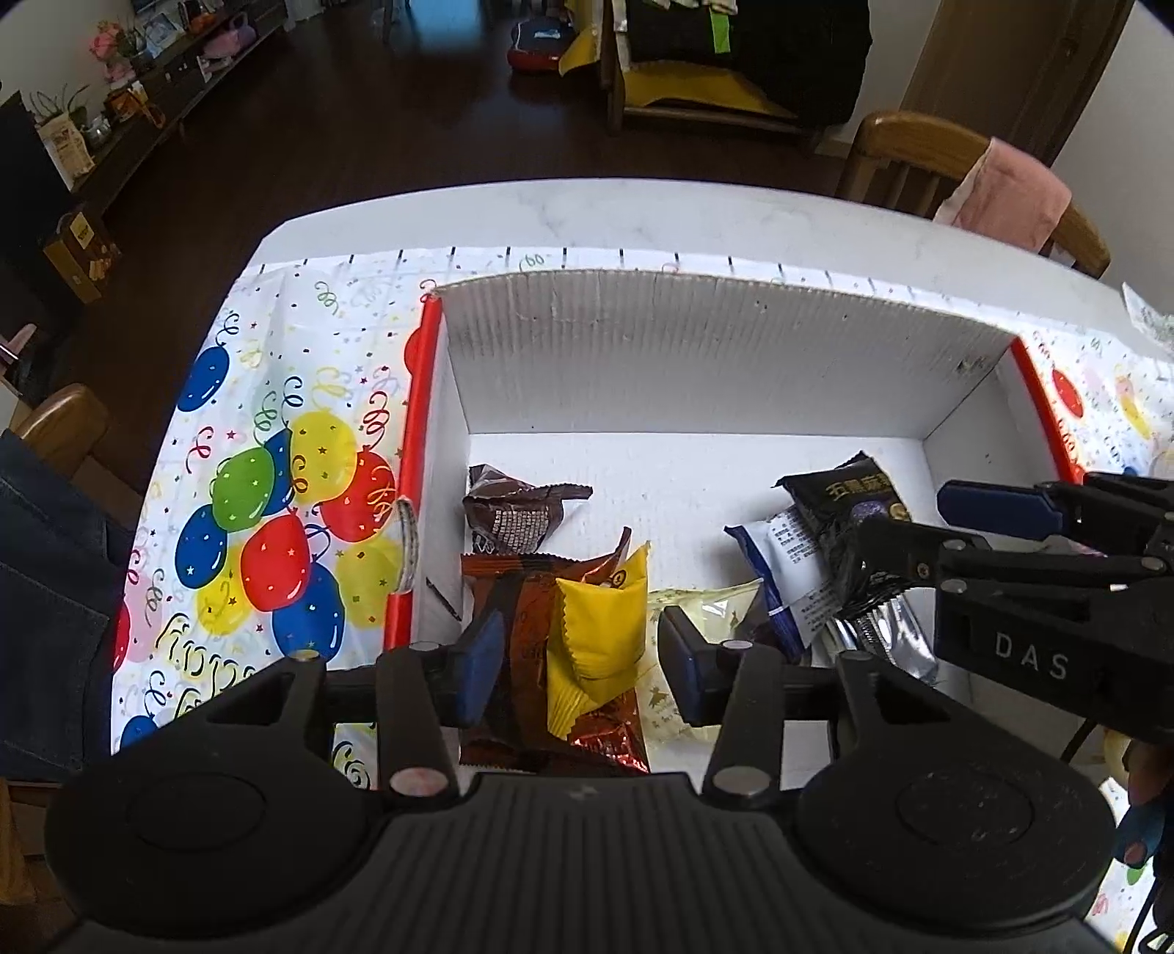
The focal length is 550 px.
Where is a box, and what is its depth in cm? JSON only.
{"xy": [674, 392], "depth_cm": 26.2}
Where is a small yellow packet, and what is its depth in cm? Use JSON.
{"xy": [596, 624], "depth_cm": 16.6}
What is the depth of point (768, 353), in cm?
23.7
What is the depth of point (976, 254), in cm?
39.4
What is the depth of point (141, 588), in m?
0.244
